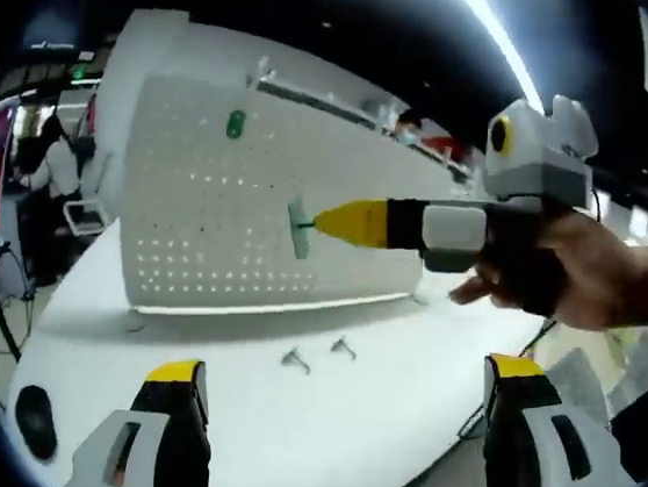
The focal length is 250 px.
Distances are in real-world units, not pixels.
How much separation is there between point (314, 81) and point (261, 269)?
2964 mm

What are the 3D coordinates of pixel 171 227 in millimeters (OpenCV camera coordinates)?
(-235, -25, 327)

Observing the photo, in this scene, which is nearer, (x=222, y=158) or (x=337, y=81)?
(x=222, y=158)

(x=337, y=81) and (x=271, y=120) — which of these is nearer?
(x=271, y=120)

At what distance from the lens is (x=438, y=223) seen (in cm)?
10.8

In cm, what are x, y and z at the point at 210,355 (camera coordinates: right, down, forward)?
(-16.8, 16.1, 30.8)

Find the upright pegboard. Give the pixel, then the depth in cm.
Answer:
(234, 228), 37.9 cm

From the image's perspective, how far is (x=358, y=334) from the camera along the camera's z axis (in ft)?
1.471

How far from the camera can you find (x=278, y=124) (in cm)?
35.3

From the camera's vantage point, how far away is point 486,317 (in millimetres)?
604

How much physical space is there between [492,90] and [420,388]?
12.356ft

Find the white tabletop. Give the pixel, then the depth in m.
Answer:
(257, 427), 0.216 m

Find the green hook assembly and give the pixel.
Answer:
(301,226)

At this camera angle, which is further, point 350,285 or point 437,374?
point 350,285

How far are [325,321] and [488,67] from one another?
3.413m

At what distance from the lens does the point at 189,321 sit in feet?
1.195

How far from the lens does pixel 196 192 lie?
33.0 cm

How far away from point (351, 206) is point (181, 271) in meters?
0.340

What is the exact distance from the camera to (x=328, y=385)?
308 millimetres

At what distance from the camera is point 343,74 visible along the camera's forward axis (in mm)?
2694
